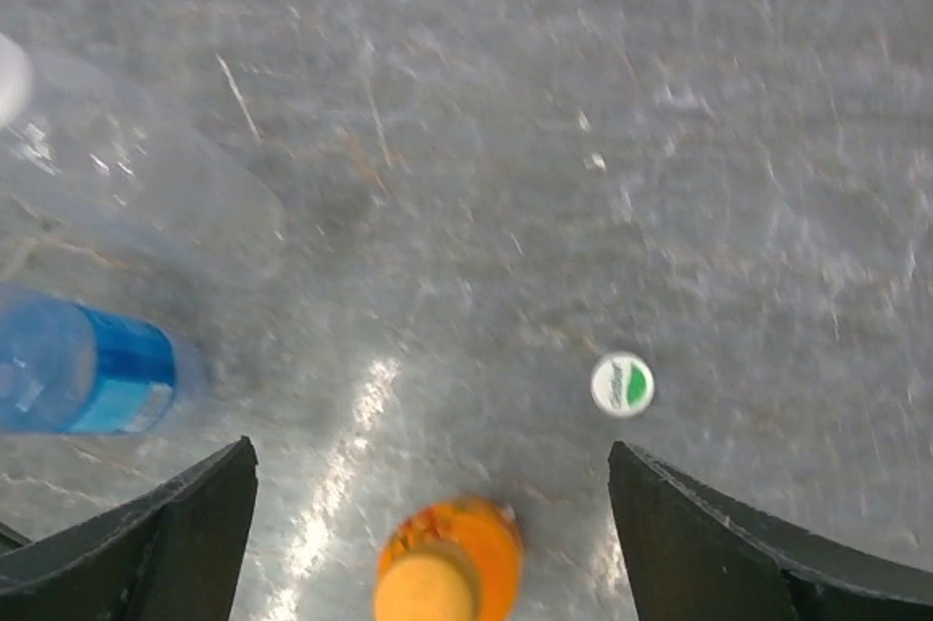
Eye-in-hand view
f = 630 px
The camera sees the small white-and-green plastic cap at a depth of 33.1 cm.
The width across the small white-and-green plastic cap works out to 3.2 cm.
The straight-line distance between the capped orange bottle seen at [447, 574] and the small white-and-green plastic cap seen at [623, 384] is 15.5 cm.
The depth at the capped orange bottle is 22.7 cm.
